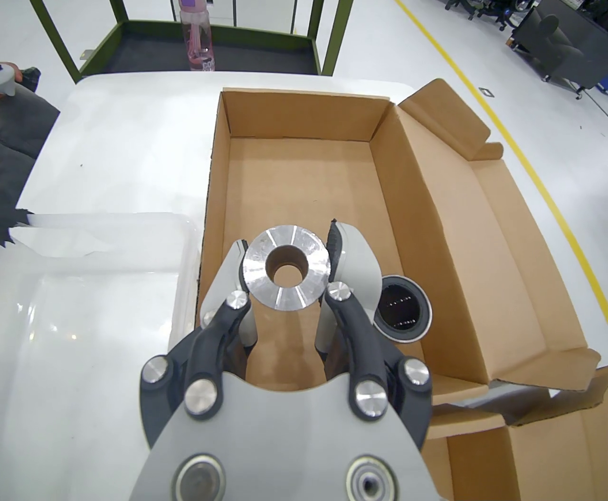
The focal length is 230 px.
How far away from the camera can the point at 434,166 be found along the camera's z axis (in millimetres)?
261

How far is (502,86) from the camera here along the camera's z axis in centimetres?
182.7

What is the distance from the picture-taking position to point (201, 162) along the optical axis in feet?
0.983

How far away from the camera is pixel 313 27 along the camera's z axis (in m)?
0.730

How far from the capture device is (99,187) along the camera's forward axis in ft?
0.887

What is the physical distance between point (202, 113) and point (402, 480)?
1.361 feet

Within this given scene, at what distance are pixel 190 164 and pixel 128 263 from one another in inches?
5.85

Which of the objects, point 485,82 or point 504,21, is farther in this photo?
point 504,21

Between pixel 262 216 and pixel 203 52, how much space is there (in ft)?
2.224

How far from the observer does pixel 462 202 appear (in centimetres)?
26.2

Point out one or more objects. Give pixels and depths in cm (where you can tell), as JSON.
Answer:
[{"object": "tub", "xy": [89, 303], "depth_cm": 21.7}, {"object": "dark cylindrical bearing", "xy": [402, 314], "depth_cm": 18.1}, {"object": "silver metal ring", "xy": [286, 274]}]

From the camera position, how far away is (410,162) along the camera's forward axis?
0.252 metres

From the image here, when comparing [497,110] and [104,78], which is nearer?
[104,78]

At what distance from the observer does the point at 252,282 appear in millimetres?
101

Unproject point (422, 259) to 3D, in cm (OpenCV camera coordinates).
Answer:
(13.1, 1.8, 23.1)

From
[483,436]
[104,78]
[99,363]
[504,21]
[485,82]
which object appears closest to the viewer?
[483,436]

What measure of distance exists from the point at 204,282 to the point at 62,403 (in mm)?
175

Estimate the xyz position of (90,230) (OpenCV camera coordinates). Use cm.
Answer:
(-14.7, -0.8, 15.7)
